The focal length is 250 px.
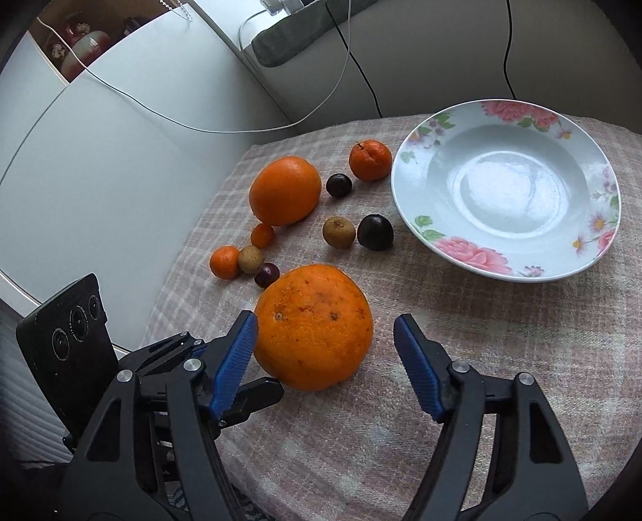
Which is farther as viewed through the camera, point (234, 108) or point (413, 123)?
point (234, 108)

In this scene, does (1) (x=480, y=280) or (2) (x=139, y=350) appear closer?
(1) (x=480, y=280)

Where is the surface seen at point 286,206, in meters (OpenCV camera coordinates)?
(-0.034, -0.044, 0.228)

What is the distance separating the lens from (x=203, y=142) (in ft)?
1.313

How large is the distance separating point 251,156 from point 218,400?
45.1 centimetres

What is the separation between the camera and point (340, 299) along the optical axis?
125mm

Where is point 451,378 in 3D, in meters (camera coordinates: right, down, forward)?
(0.042, 0.041, 0.066)

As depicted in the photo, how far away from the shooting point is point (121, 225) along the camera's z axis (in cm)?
30.6

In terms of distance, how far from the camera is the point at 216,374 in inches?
2.82

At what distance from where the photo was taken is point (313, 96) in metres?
0.442

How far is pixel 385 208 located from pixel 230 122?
0.410 metres

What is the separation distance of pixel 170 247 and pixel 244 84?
0.382 m

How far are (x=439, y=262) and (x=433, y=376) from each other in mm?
102

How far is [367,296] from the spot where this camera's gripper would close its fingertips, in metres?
0.051

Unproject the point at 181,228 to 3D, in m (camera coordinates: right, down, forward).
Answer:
(-0.258, -0.046, 0.398)

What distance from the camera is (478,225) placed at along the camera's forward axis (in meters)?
0.142

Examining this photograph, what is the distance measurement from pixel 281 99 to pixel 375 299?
52.5 centimetres

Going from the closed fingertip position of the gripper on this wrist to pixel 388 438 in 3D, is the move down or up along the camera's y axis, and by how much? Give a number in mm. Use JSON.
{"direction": "down", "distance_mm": 69}

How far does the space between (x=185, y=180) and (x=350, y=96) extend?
0.345 meters

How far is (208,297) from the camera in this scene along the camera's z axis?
26.6 cm

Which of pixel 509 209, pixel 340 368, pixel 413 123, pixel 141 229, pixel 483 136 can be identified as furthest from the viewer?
pixel 141 229

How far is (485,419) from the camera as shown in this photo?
3.38 inches

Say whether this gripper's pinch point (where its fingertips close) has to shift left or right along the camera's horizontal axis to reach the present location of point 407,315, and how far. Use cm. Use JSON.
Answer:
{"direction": "right", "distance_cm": 3.7}

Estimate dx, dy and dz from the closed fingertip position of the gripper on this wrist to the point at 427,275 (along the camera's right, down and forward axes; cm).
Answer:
(6.9, -2.2, 2.6)

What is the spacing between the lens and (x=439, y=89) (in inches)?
11.89

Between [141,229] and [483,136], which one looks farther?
[141,229]

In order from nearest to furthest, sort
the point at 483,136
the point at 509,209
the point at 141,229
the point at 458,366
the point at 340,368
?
the point at 458,366
the point at 340,368
the point at 509,209
the point at 483,136
the point at 141,229
